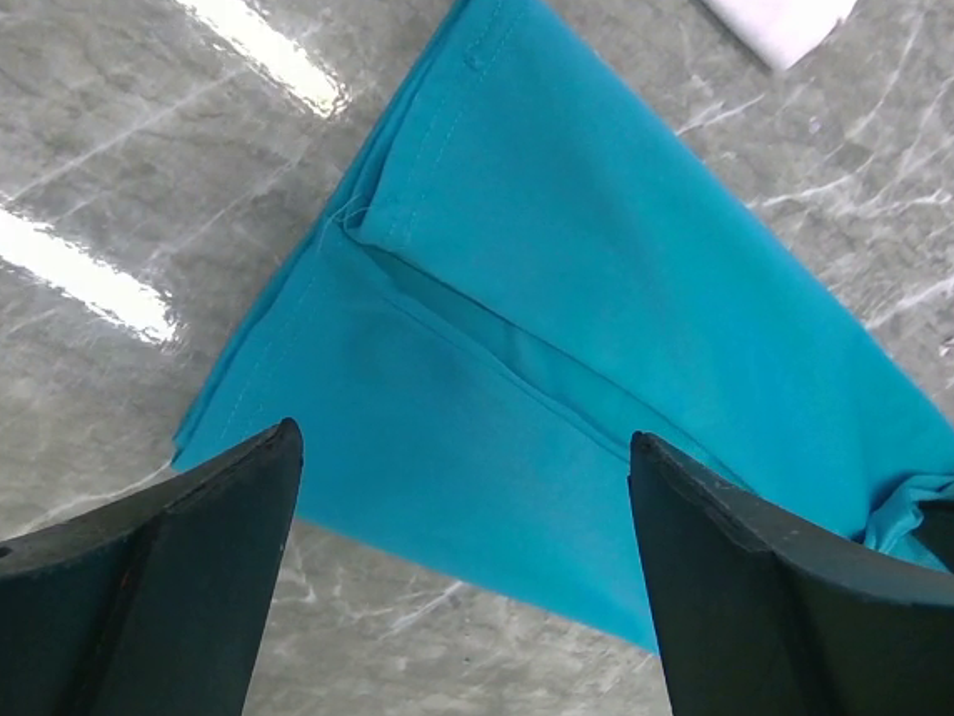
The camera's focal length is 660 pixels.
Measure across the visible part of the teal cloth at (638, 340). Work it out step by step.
Actual size ≈ 22.1 cm
Endpoints: (421, 561), (756, 221)
Size in pixels = √((756 − 421)² + (561 − 221)²) = 477 px
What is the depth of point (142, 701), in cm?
8.3
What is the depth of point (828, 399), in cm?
35.1
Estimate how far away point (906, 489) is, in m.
0.392
